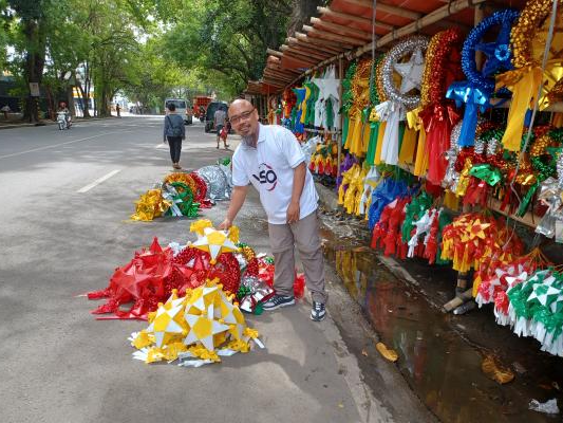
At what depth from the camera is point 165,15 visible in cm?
2278

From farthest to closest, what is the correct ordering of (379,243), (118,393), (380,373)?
(379,243) > (380,373) > (118,393)

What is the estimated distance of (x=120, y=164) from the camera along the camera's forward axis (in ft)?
38.2

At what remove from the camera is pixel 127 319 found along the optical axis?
3.47 metres

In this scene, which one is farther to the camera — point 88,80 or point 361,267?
point 88,80

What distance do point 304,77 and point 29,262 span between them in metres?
7.53

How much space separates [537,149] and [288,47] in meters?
5.41

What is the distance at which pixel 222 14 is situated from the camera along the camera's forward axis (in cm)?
2232

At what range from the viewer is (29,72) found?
28.4m

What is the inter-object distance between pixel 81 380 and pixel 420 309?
295cm

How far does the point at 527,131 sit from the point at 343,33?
3182mm

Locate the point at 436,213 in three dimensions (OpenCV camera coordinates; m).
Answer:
(1.49, 0.02, 4.28)

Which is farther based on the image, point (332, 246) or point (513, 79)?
point (332, 246)

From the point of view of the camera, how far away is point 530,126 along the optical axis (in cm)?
277

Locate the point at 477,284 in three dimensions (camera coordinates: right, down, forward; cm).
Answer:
(152, 57, 345)

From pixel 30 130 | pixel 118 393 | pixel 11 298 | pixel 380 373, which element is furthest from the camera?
pixel 30 130

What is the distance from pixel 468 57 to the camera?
3.46 metres

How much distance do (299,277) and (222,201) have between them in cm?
424

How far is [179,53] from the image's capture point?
82.5 ft

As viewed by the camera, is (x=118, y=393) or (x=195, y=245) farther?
(x=195, y=245)

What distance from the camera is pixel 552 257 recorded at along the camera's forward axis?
417 cm

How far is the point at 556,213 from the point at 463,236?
871 mm

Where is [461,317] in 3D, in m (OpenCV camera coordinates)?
(1.62, 0.96, 4.02)
